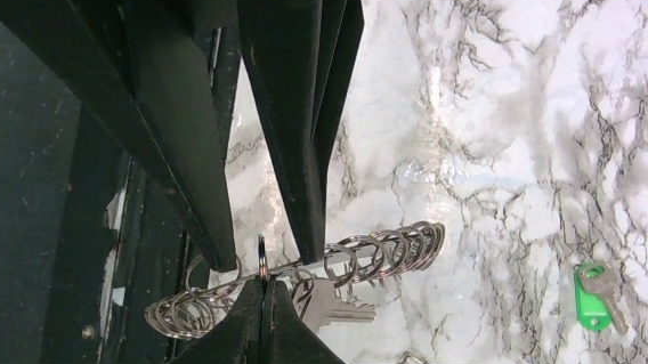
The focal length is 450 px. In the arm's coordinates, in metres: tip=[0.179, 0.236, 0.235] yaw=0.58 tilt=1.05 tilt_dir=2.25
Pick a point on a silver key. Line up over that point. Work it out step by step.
Silver key: at (598, 280)
Spot straight below the gripper: (325, 300)
Offset right in the picture ≈ 0.203 m
Offset up in the picture ≈ 0.011 m
Picture right, in the arm's axes = (cos(yaw), sin(yaw)) = (cos(0.58), sin(0.58)) = (0.836, 0.548)
Picture up, in the arm's axes = (-sin(yaw), cos(yaw)) = (-0.548, 0.836)
Move = offset right * picture right + offset up * picture up = 0.203 * (0.836, 0.548) + 0.011 * (-0.548, 0.836) = (0.164, 0.120) m
New position = tip + move = (0.179, 0.236) + (0.164, 0.120) = (0.343, 0.356) m
Distance to move = sqrt(0.164^2 + 0.120^2) = 0.203 m
Lined up already (within 0.02 m)? 0.203 >= 0.02, so no
